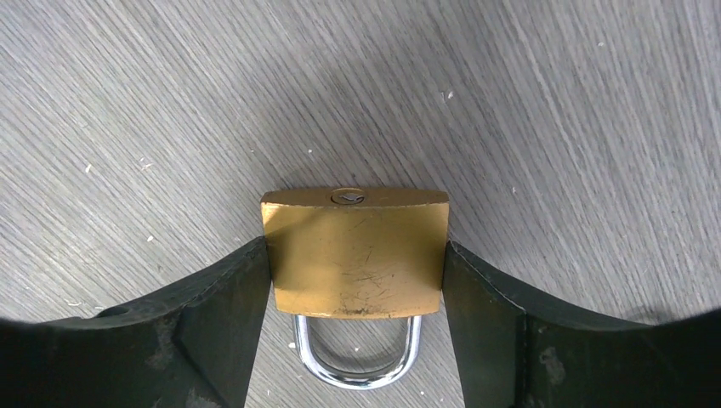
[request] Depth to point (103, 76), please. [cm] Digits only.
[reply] 12.4
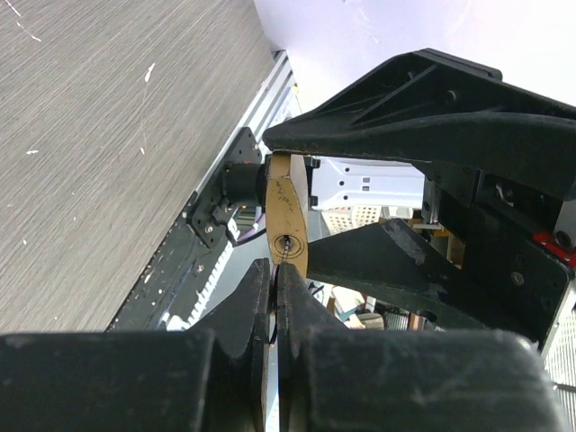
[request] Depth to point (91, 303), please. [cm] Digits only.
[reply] 38.5
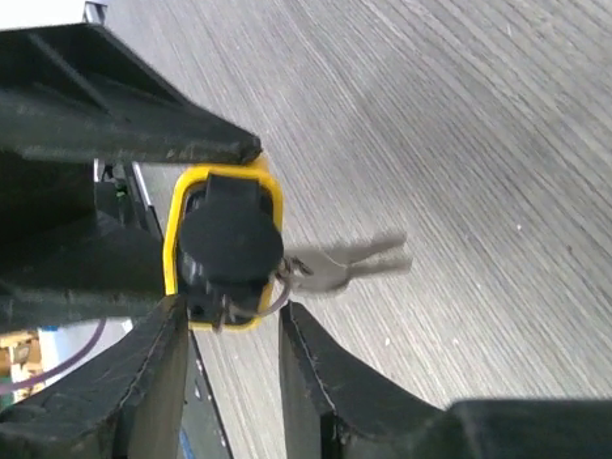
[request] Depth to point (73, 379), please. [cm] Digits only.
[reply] 8.6
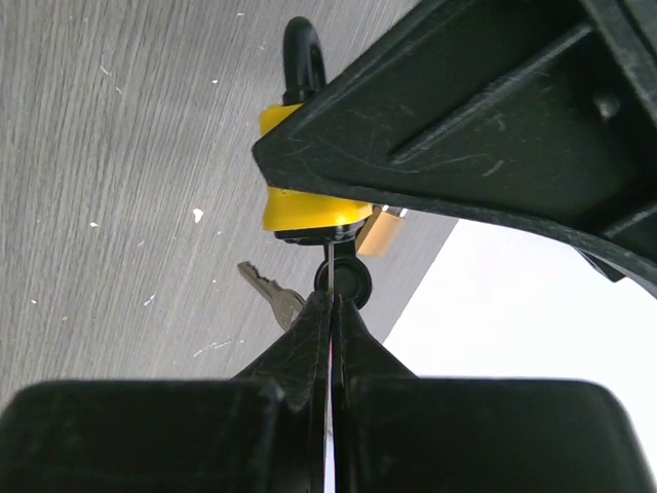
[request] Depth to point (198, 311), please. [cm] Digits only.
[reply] 33.5
